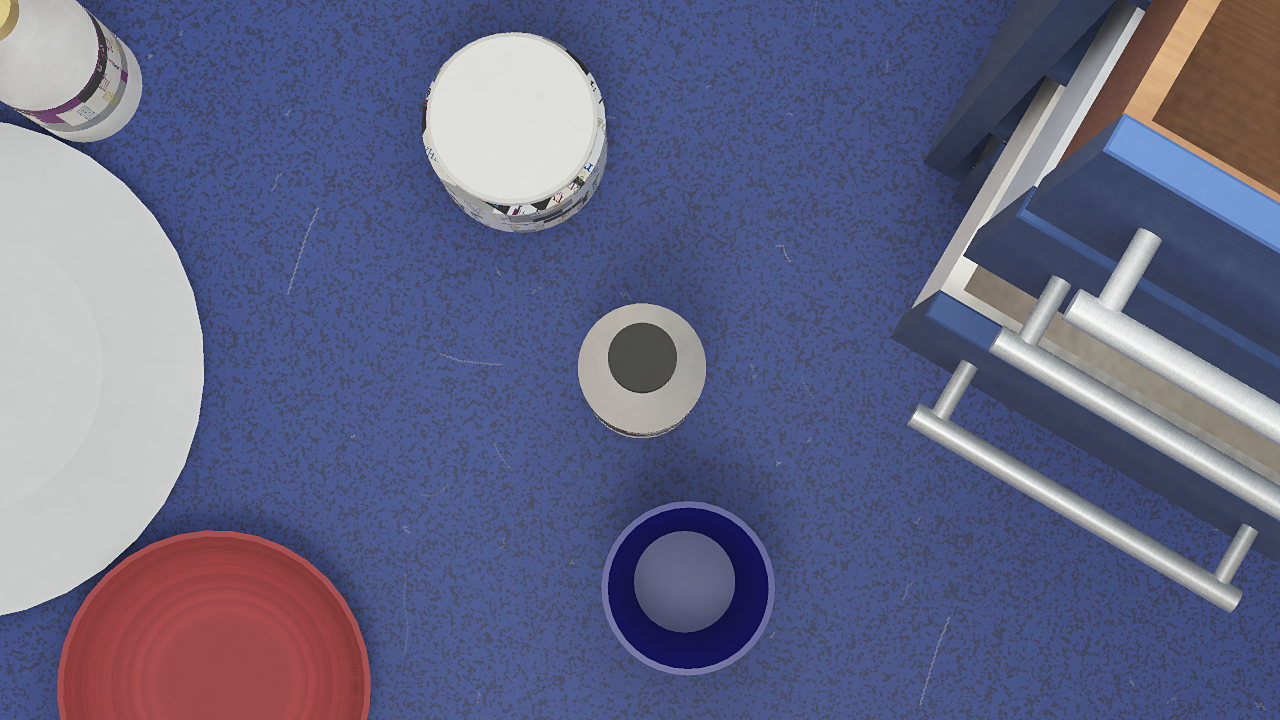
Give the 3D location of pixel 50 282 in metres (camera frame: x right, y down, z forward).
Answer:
(-0.305, -0.040, 1.394)

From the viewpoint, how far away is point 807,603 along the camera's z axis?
1.39m

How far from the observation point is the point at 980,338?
3.492ft

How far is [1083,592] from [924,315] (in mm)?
371

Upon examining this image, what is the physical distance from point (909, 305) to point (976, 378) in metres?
0.23

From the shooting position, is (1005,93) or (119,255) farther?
(119,255)

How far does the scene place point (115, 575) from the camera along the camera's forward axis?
1352mm

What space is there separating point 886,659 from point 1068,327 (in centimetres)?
25.3

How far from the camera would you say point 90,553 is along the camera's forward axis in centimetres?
137.4

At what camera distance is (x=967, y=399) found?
1395 millimetres

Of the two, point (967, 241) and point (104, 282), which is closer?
point (967, 241)

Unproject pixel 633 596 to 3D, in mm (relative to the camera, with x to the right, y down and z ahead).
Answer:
(-3, 121, 1376)

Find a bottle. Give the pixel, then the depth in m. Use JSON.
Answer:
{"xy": [641, 370], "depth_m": 1.165}

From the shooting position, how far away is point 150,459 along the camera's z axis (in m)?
1.38

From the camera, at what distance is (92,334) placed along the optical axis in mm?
1393

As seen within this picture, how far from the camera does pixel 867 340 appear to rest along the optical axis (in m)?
1.40

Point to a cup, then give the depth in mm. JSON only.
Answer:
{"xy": [688, 588], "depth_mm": 1386}

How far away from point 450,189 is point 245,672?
27.8 centimetres
